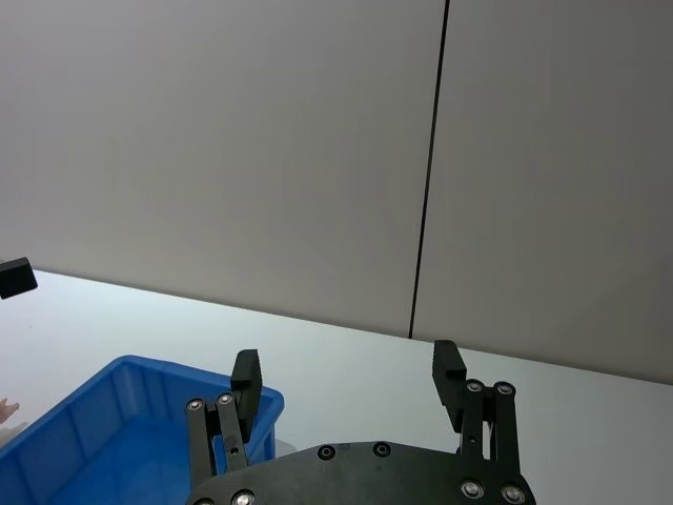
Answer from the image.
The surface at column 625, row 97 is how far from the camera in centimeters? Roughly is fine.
The range from the camera to the surface at column 625, row 97 is 40 cm.
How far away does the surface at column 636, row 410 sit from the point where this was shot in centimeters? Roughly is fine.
The camera is separated from the surface at column 636, row 410 by 44 cm.
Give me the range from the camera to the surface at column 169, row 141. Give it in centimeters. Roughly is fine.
In this image, the depth of the surface at column 169, row 141 is roughly 57 cm.
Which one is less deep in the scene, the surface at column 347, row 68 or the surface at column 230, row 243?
Between the surface at column 347, row 68 and the surface at column 230, row 243, the one more in the foreground is the surface at column 347, row 68.
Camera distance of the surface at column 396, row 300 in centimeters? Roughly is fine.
Looking through the camera, the surface at column 396, row 300 is about 56 cm away.
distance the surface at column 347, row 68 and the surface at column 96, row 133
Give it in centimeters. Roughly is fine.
Straight-line distance, the surface at column 347, row 68 to the surface at column 96, row 133: 38 cm.
